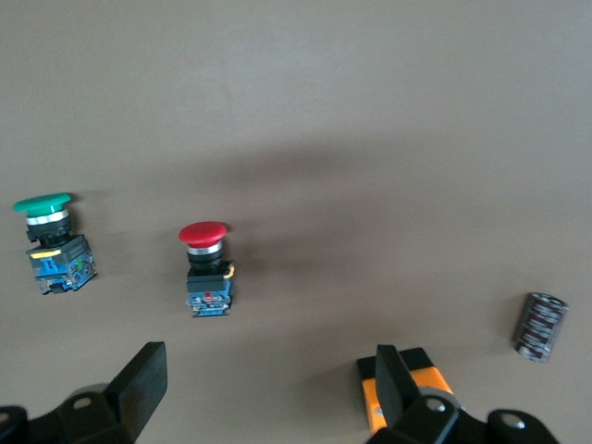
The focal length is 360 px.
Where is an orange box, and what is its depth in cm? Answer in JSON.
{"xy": [431, 378], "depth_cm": 32.6}
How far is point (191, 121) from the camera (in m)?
0.290
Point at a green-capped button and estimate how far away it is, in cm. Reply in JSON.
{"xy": [51, 243], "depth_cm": 28.4}
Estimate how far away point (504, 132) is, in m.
0.307
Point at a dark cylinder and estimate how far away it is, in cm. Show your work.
Pixel: (540, 326)
Edges: (525, 357), (550, 295)
Size in pixels = √((550 − 525)² + (357 − 295)²) = 67 px
Physical size ≈ 6.6 cm
Depth = focal length × physical size ÷ size in pixels = 360 × 6.6 ÷ 67 = 35.5 cm
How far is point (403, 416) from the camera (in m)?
0.101
